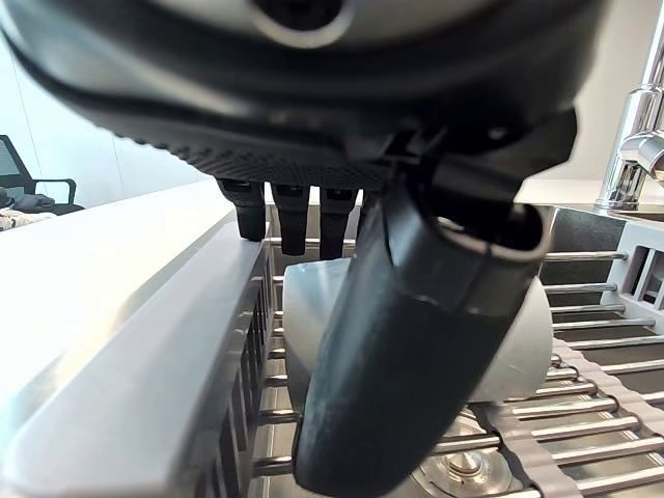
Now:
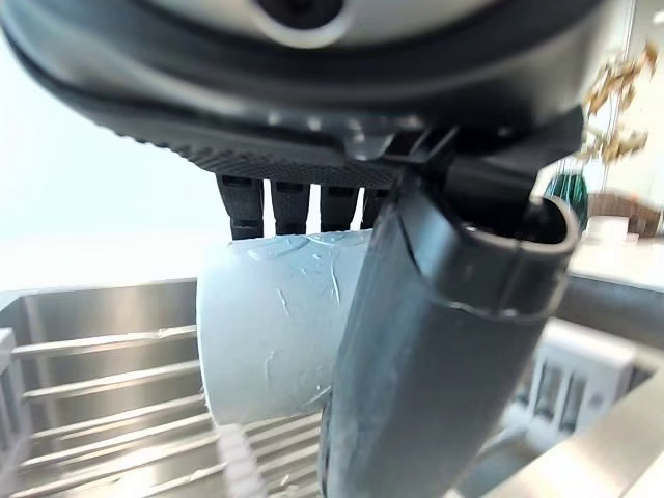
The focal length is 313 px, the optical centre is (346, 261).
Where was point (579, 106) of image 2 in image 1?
on the gripper
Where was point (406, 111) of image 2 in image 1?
on the gripper
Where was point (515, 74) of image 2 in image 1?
on the gripper
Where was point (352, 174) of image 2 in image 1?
on the gripper
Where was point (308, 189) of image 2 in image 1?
on the gripper
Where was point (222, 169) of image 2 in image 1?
on the gripper
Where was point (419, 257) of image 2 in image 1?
moved
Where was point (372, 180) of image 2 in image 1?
on the gripper
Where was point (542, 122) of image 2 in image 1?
on the gripper
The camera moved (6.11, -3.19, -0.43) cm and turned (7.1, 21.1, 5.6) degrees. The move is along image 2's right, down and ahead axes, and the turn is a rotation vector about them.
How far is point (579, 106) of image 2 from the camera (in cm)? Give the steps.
In image 1: it moves with the camera, so can't triangulate
Depth ≈ 5.2 cm
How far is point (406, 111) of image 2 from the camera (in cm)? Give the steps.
In image 1: it moves with the camera, so can't triangulate
Depth ≈ 4.8 cm
